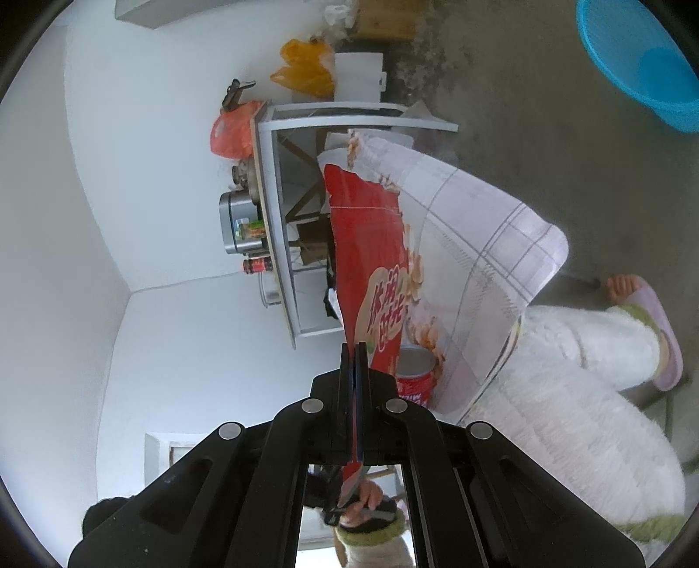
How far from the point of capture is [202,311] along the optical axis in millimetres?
2107

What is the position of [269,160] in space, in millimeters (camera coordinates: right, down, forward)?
(-281, -407, 762)

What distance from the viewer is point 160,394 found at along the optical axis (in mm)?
1507

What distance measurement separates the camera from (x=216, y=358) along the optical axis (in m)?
1.81

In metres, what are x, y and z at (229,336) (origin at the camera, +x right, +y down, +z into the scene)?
(-1.021, 0.392, 1.968)

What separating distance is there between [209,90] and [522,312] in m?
2.13

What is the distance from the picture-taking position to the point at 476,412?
0.25 m

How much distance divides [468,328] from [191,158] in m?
2.17

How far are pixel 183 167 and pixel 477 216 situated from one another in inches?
85.73

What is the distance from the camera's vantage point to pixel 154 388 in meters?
1.52

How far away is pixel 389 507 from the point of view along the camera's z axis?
1.082 ft

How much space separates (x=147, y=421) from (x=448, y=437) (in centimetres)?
220.5

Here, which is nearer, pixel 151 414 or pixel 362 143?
pixel 362 143

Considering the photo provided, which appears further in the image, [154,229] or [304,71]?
[154,229]

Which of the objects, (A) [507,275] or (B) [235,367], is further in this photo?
(B) [235,367]

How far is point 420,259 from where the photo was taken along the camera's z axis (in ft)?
0.97

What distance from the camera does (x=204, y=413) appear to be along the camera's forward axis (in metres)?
1.50

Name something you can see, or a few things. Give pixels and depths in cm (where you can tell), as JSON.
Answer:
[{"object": "blue basin", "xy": [642, 66]}, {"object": "flat red snack package", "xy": [371, 245]}, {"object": "red can", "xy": [415, 376], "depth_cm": 27.2}]
